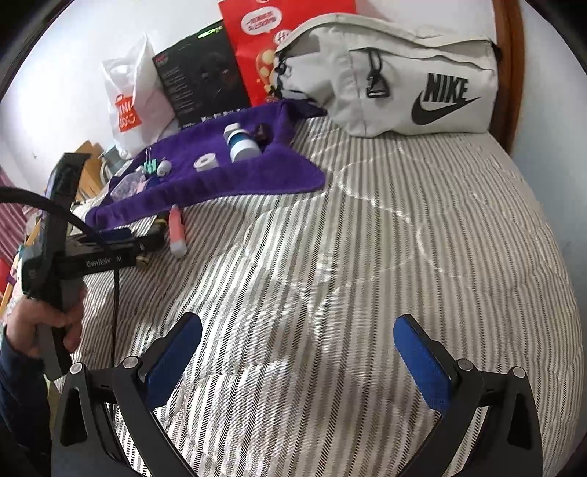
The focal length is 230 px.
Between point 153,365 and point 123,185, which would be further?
point 123,185

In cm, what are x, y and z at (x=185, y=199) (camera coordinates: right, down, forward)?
(-13.7, -6.1, 24.5)

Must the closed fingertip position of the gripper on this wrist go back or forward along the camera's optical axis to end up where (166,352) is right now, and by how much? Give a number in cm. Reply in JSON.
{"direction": "back", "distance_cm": 6.0}

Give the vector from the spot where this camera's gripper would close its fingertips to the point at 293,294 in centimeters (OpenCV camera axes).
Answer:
(-0.4, -0.5, 2.9)

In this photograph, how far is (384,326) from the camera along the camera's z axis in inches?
5.13

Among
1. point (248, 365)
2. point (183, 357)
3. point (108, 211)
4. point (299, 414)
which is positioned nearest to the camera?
point (183, 357)

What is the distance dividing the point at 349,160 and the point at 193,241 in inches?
7.72

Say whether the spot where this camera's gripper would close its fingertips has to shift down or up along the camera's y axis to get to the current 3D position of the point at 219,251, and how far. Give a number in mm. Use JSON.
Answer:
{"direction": "up", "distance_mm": 35}

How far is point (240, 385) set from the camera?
12.3cm

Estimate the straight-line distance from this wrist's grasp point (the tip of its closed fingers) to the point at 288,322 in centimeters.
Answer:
2.1

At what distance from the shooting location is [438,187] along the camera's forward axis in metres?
0.19

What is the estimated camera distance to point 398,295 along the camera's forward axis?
0.461 feet

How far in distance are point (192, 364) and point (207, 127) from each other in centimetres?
39.7

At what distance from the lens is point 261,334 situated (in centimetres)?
14.3

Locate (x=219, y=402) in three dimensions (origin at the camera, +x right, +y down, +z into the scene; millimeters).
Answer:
(-52, 100, 117)

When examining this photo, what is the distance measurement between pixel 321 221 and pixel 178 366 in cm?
15.6

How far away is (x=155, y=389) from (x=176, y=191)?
0.775 feet

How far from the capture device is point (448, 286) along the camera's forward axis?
0.14m

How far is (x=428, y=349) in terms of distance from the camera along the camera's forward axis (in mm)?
73

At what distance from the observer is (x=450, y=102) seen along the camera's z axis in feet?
0.67

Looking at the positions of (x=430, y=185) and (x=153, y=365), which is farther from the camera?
(x=430, y=185)

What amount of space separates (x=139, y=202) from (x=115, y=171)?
0.50 metres

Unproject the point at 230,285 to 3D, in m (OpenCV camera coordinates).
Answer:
(-0.054, 0.028, 0.172)

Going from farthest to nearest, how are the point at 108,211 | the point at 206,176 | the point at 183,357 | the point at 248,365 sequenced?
the point at 108,211, the point at 206,176, the point at 248,365, the point at 183,357

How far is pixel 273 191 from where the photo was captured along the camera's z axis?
8.78 inches

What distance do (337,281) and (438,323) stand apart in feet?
0.25
